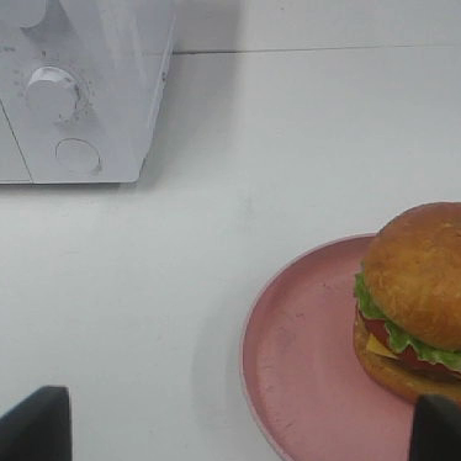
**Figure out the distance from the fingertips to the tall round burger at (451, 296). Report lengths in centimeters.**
23.3 centimeters

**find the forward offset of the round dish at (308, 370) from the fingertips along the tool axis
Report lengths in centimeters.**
25.1 centimeters

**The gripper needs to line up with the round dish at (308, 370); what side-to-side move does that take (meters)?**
0.046 meters right

